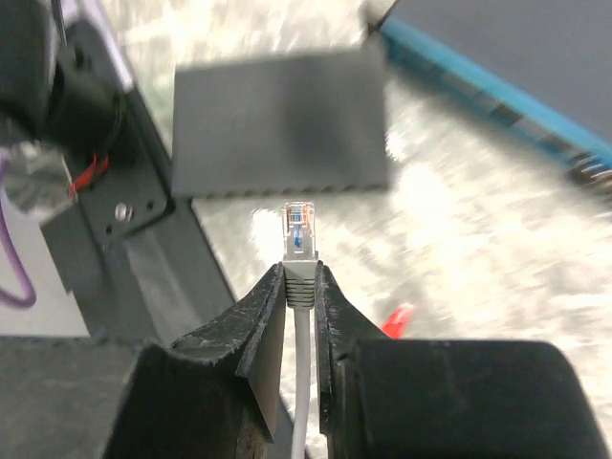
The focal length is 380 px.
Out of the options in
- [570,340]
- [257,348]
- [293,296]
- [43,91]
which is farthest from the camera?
[570,340]

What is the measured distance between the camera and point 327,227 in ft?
0.910

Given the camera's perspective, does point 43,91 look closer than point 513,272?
Yes

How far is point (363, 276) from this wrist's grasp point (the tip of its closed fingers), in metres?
0.127

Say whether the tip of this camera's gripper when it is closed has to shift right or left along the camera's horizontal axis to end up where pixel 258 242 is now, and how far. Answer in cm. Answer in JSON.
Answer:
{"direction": "left", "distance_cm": 3.6}

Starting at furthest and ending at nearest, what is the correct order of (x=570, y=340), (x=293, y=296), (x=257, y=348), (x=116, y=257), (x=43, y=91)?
1. (x=116, y=257)
2. (x=570, y=340)
3. (x=43, y=91)
4. (x=293, y=296)
5. (x=257, y=348)

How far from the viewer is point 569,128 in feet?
0.703

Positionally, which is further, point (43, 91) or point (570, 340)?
point (570, 340)

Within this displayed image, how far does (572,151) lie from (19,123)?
32.6 cm

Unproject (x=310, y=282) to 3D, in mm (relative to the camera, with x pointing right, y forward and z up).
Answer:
(-1, 144, -21)

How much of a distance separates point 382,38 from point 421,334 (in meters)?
0.204

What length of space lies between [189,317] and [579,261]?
276 mm

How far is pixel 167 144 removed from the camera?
308mm

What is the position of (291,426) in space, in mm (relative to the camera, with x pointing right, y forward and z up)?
(-16, 266, -141)

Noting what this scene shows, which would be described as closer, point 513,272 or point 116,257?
point 513,272

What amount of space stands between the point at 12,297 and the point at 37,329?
37 millimetres

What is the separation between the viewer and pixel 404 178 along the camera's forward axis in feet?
0.889

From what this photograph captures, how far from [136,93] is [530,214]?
323mm

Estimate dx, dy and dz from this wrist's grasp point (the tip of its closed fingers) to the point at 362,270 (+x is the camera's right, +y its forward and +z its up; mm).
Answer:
(41, 120, -12)

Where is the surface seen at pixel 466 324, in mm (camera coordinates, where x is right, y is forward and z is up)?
(103, 253, -66)

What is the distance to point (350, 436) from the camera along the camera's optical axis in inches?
1.48

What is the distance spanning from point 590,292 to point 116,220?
0.347m

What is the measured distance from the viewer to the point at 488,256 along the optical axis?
0.255 m

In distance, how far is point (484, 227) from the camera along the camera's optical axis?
0.845 feet

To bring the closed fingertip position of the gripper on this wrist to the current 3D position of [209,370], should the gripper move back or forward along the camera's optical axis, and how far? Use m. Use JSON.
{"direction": "back", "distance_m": 0.103}

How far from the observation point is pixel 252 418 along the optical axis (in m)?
0.075

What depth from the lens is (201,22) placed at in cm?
31.5
